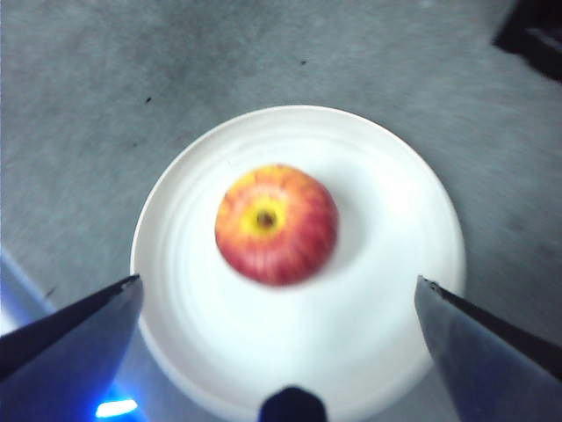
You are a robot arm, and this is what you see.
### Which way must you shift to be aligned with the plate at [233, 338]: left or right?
Left, as far as I can tell.

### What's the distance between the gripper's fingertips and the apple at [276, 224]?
69 millimetres from the fingertips.

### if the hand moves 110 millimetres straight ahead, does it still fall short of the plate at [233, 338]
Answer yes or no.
no

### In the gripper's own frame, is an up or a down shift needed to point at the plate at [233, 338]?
Shift down.

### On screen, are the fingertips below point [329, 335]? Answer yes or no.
No.

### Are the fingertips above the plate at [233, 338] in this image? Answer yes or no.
Yes.

